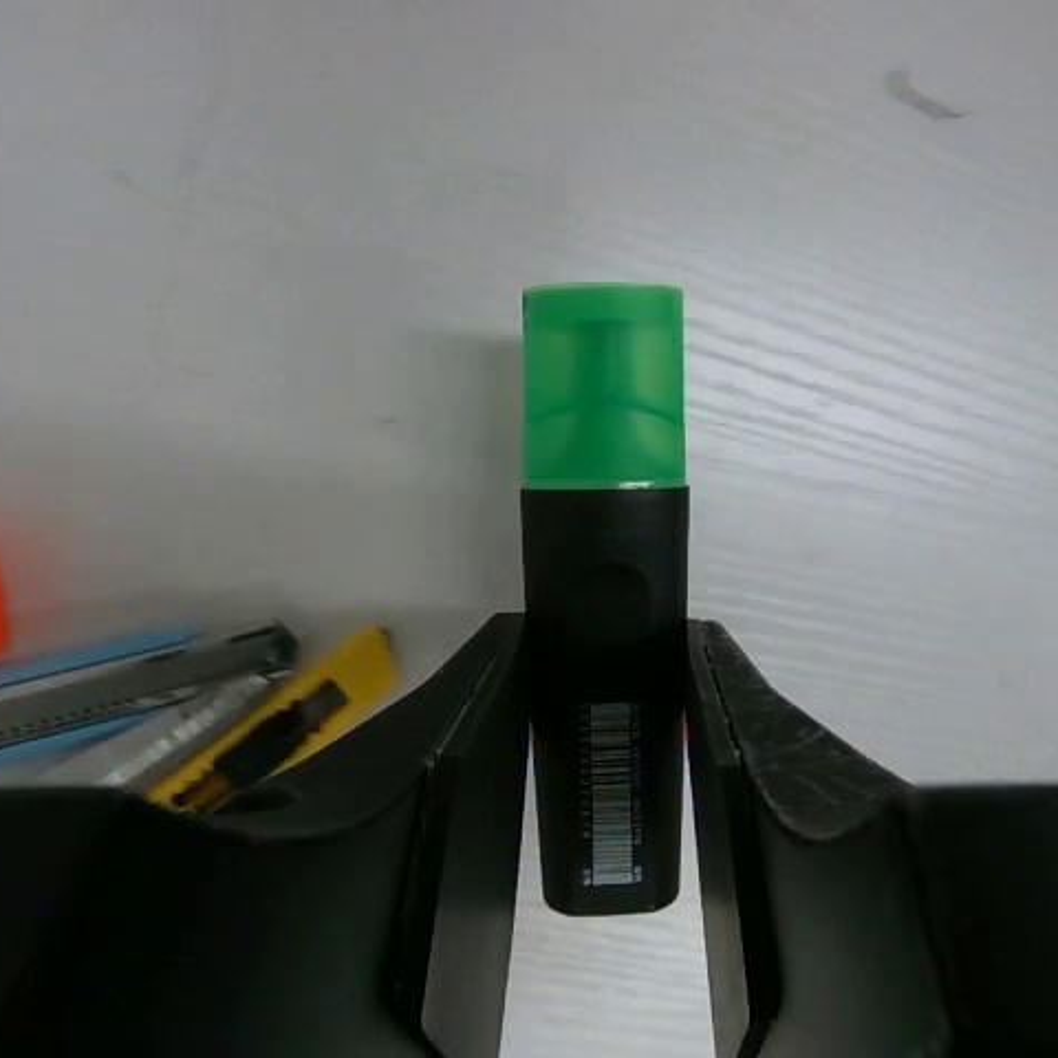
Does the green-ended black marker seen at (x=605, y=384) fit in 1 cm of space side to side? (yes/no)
No.
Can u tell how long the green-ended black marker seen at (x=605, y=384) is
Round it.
4 in.
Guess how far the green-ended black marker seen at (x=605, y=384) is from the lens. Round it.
5 in.
